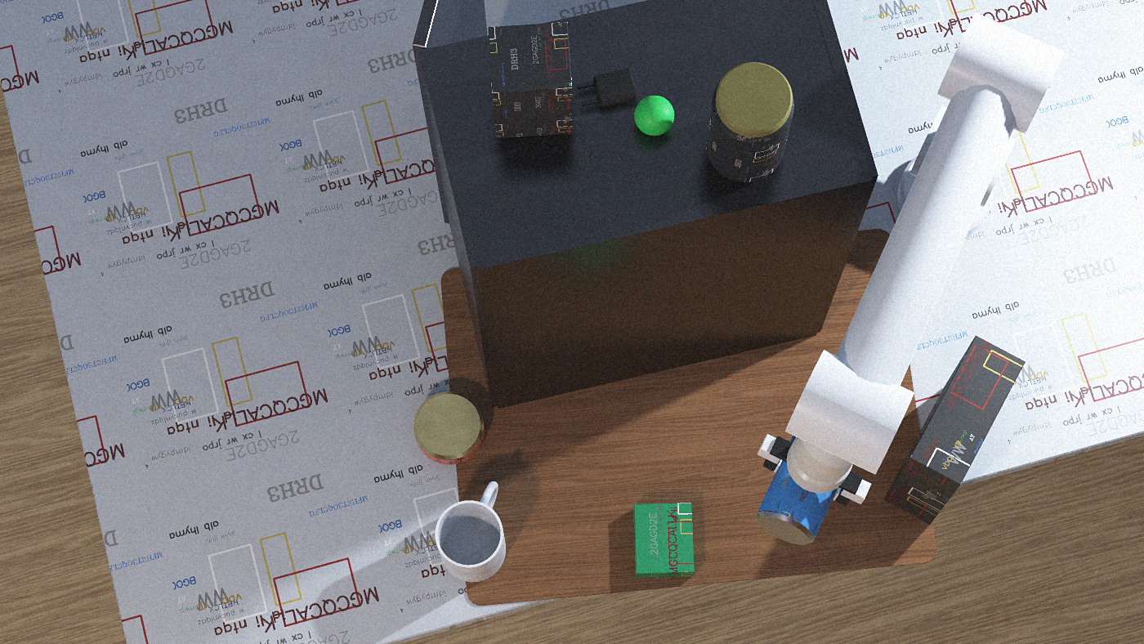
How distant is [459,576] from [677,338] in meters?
0.384

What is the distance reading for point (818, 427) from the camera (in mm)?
2136

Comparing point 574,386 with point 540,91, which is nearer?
point 540,91

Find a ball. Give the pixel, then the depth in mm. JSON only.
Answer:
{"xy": [654, 115], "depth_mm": 2201}

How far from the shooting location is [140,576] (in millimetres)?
2680

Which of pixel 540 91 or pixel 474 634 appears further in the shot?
pixel 474 634

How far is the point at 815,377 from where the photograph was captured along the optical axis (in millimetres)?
2133

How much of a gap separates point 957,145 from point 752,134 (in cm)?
22.5

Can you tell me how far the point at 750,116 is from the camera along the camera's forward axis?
6.879ft

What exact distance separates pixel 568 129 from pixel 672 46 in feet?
0.466

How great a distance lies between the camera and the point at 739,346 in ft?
8.938

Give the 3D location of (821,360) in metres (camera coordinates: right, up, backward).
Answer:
(0.240, -0.037, -2.145)

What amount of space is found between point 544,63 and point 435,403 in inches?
26.87

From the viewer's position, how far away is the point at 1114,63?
286.2 cm

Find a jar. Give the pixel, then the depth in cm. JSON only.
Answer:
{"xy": [749, 122], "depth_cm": 209.5}

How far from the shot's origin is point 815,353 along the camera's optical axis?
108.34 inches

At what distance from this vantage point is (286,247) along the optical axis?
2.797 meters

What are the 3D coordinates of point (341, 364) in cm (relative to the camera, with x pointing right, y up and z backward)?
(-28.4, -5.2, -275.4)

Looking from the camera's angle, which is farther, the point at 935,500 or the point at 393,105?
the point at 393,105
